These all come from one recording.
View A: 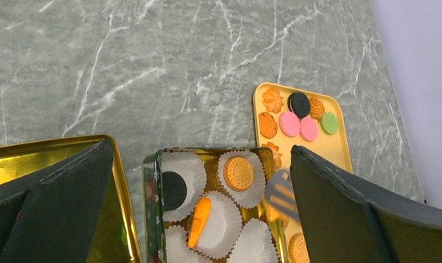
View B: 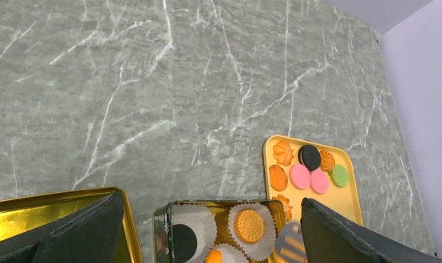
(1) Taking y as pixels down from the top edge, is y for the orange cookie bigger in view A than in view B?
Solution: no
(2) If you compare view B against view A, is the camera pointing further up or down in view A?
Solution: down
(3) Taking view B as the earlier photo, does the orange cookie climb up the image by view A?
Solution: yes
